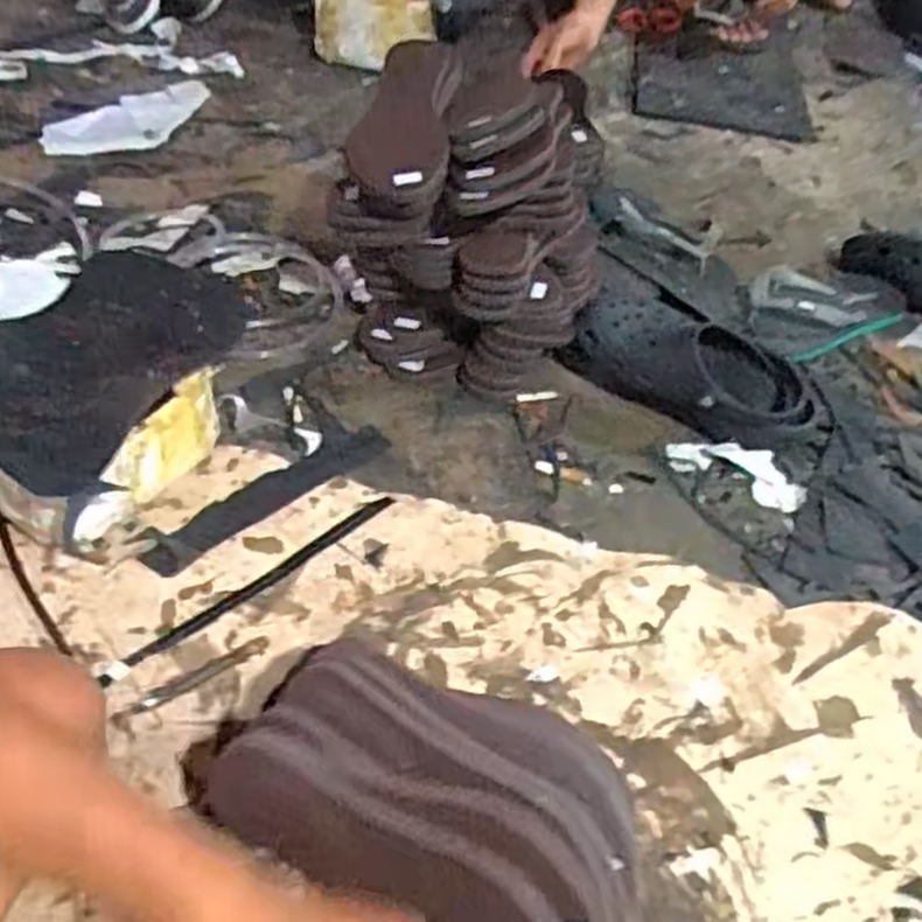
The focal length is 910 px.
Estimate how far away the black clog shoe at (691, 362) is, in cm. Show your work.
Edge pixels: (589, 304), (813, 439)
Real size across the view ≈ 26.5 cm
Apparent size = √((813 − 589)² + (439 − 304)²) = 262 px
Depth = focal length × real size / apparent size = 910 × 26.5 / 262 = 92.0 cm
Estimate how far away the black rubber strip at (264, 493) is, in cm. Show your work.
Edge pixels: (146, 566), (378, 432)
Real size across the view ≈ 24.0 cm
Apparent size = √((378 − 146)² + (566 − 432)²) = 268 px
Depth = focal length × real size / apparent size = 910 × 24.0 / 268 = 81.5 cm
